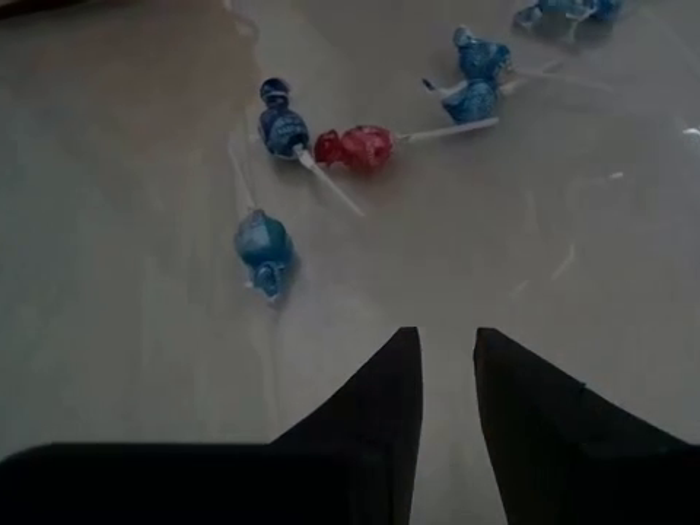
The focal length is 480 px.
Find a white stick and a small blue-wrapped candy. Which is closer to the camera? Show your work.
White stick: pixel (304, 153), depth ≈ 20.4 cm
Small blue-wrapped candy: pixel (261, 238), depth ≈ 17.2 cm
Compare the depths: 17.2 < 20.4
Answer: small blue-wrapped candy
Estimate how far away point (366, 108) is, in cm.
23.3
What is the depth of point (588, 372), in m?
0.158
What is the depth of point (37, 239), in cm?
19.6
